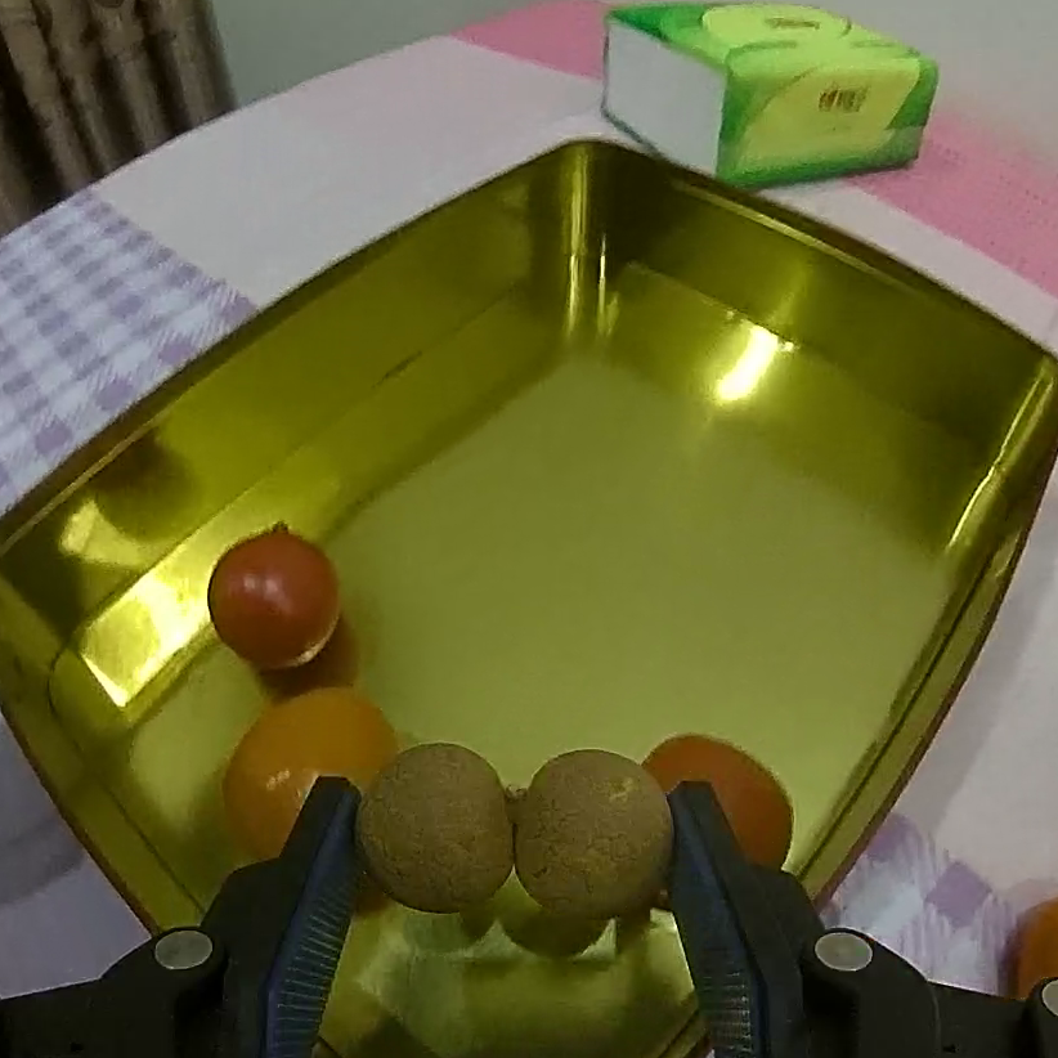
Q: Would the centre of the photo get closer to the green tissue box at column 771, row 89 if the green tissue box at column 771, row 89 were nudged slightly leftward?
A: Yes.
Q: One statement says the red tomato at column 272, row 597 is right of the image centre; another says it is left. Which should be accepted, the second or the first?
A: The second.
